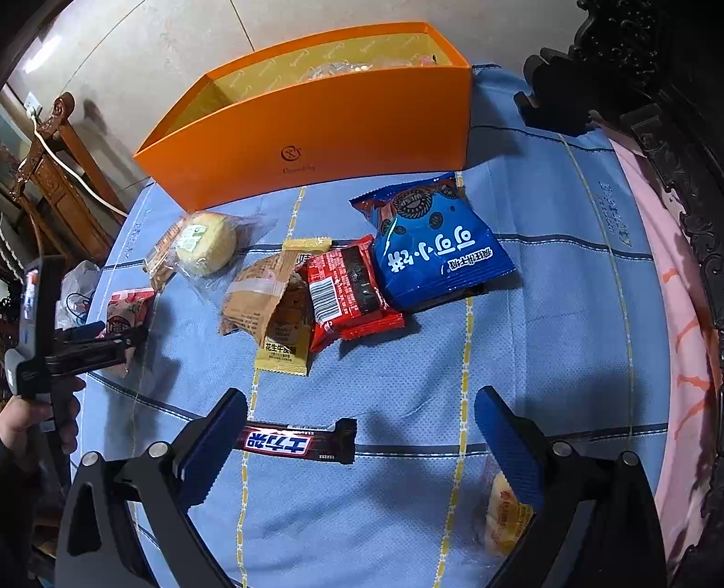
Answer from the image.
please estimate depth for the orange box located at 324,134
218 millimetres

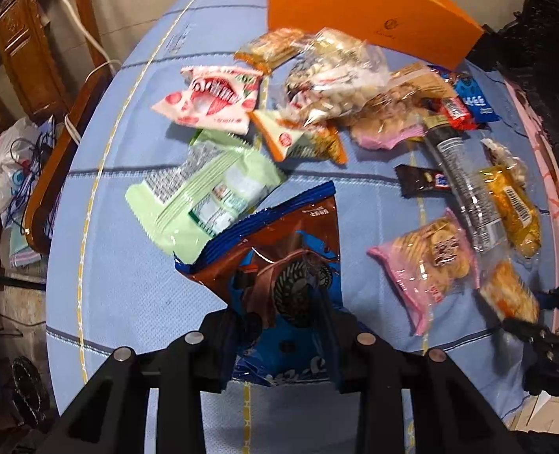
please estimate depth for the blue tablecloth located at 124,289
164 millimetres

